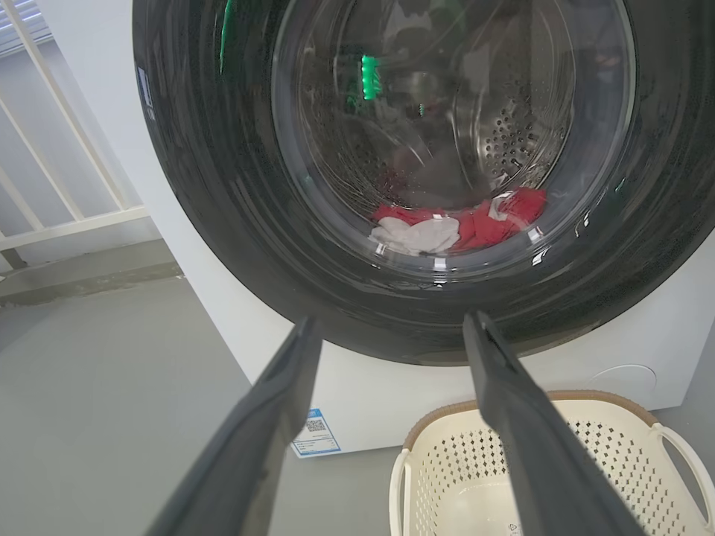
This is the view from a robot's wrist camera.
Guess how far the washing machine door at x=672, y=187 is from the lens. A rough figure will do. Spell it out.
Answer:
twenty-six centimetres
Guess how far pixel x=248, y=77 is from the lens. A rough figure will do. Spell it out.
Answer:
twenty-eight centimetres
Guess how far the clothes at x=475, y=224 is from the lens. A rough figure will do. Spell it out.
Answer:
thirty-eight centimetres
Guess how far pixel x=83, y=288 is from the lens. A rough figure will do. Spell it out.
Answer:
one hundred twenty-two centimetres
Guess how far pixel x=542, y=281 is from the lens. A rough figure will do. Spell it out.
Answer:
thirty-two centimetres
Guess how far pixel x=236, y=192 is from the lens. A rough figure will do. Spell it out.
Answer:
thirty-two centimetres
